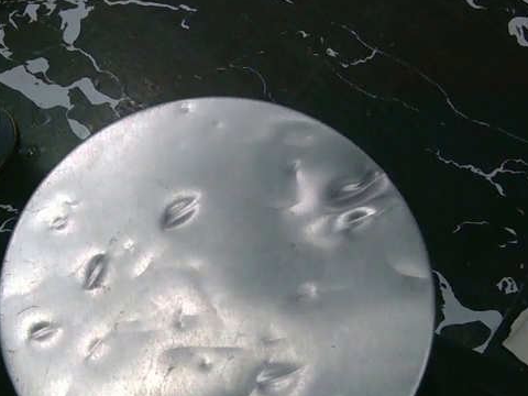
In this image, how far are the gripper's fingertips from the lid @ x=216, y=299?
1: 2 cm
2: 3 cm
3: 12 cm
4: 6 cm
4
